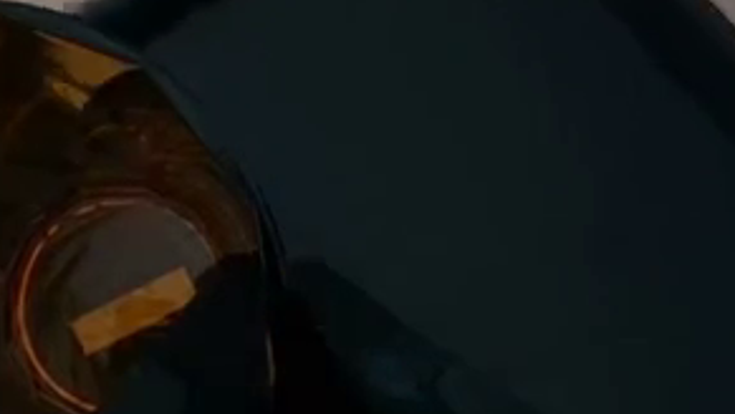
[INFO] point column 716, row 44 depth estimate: 327 mm.
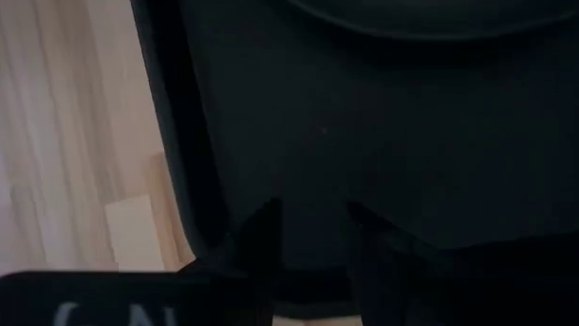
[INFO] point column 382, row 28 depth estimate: 168 mm.
